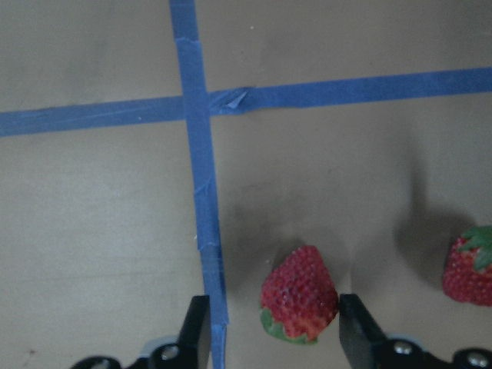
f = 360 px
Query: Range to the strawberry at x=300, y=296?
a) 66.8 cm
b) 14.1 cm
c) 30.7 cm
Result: b
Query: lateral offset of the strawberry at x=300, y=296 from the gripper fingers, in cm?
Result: right 0.9 cm
